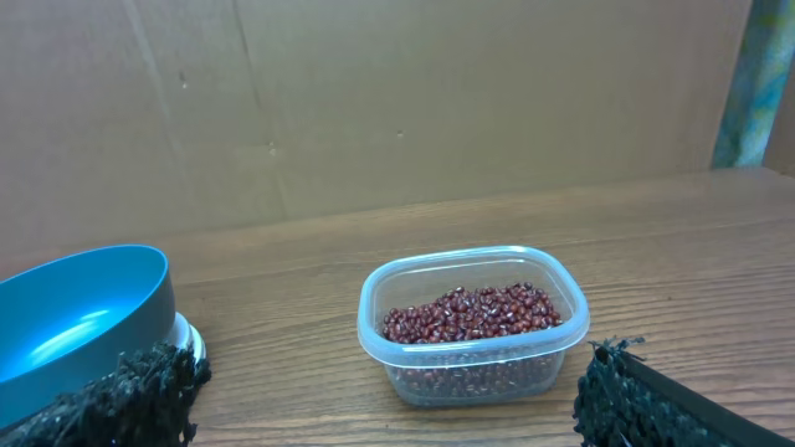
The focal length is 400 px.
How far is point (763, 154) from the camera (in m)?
0.609
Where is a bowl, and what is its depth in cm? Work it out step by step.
Location: (503, 368)
Opposite edges: (359, 338), (588, 315)
Size in pixels = √((588 - 359)² + (338 - 315)²) = 230 px
True size ≈ 15.0 cm
Depth = focal length × true size / size in pixels = 400 × 15.0 / 230 = 26.1 cm
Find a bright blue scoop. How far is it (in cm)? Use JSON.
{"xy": [87, 306], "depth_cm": 37.3}
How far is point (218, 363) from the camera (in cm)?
36.8
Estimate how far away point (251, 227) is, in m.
0.634
